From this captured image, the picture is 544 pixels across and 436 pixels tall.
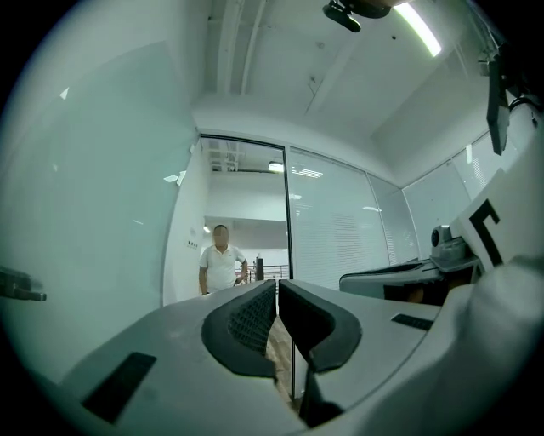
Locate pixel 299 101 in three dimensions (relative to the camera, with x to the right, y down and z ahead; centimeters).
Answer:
(42.6, -192.6, 168.9)

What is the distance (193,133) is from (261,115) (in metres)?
0.841

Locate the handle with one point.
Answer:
[22, 286]

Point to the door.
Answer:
(102, 214)

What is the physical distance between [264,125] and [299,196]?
93.4 cm

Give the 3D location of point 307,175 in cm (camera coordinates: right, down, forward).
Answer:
(32.5, -40.6, 120.2)

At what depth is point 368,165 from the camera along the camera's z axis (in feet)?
5.518

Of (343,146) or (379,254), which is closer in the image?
(379,254)

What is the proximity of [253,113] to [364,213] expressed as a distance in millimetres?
1762

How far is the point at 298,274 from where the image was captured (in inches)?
33.89

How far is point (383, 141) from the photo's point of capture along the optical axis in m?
2.118

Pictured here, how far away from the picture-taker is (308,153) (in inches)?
52.27

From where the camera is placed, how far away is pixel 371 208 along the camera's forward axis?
4.453 ft

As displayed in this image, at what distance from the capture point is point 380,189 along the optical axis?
1.578 meters

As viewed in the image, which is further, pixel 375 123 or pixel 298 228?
pixel 375 123

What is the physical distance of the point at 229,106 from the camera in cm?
124.9

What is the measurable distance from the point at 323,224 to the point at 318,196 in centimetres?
27.3

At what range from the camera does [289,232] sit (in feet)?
3.159
